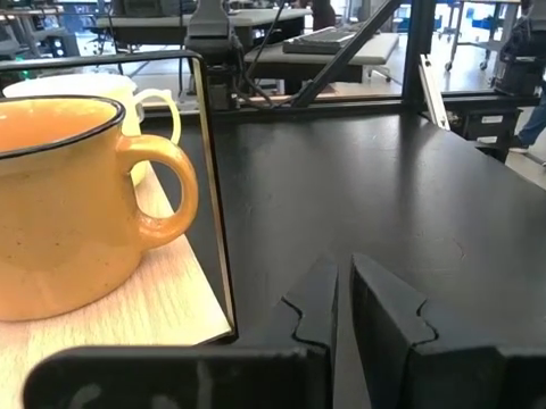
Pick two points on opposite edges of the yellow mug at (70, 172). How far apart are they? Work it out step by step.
True span ≈ 12.9 cm
Opposite edges: (70, 97), (70, 309)
Apparent span = 309 − 97 = 212 px
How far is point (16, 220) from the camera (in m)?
0.167
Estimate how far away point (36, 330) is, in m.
0.193
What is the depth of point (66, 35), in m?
3.886
